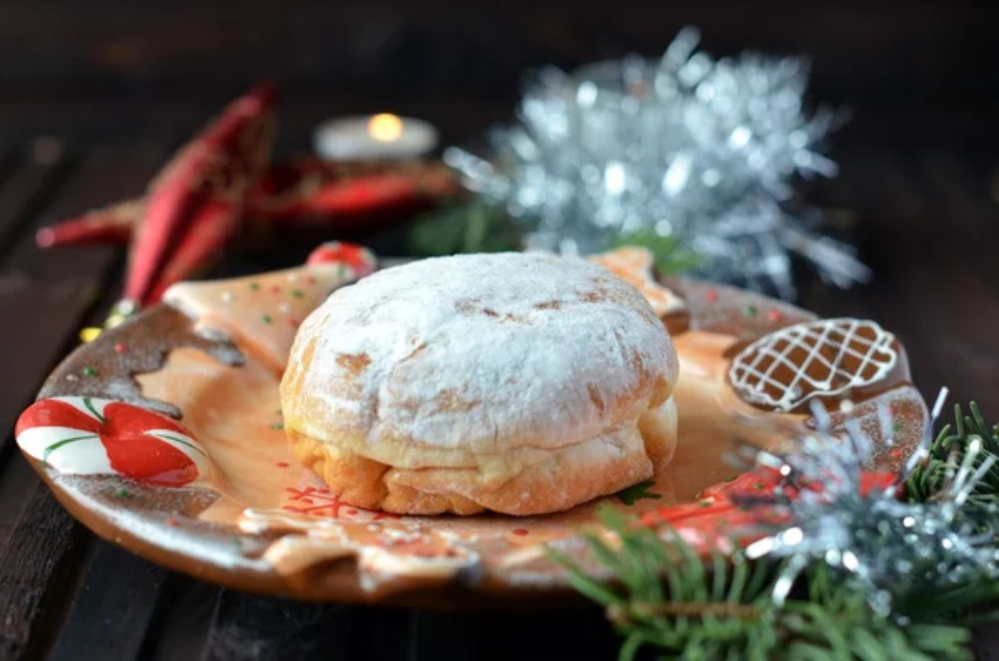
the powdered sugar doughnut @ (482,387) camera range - 39.3 cm.
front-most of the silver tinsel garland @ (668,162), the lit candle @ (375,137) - The silver tinsel garland.
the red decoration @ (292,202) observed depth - 59.6 cm.
